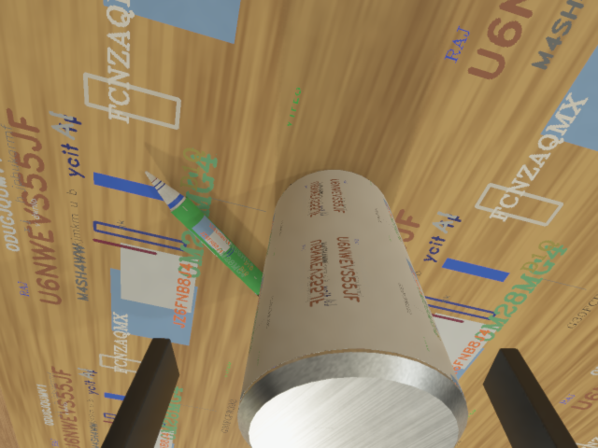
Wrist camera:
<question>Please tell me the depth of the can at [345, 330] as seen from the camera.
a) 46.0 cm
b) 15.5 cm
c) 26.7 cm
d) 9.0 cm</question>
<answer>d</answer>
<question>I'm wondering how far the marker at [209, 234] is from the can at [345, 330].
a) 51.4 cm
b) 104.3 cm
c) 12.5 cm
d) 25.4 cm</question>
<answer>c</answer>
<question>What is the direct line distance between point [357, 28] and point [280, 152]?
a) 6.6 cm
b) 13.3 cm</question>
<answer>a</answer>
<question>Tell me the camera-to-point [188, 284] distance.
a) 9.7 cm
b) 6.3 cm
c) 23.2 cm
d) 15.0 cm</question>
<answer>c</answer>
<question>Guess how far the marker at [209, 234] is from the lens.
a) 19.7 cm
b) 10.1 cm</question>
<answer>a</answer>
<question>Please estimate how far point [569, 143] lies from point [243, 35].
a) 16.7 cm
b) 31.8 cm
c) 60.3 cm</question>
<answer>a</answer>
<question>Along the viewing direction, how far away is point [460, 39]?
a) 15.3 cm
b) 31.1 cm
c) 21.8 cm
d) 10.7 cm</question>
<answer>a</answer>
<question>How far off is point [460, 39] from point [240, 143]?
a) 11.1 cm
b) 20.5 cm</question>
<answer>a</answer>
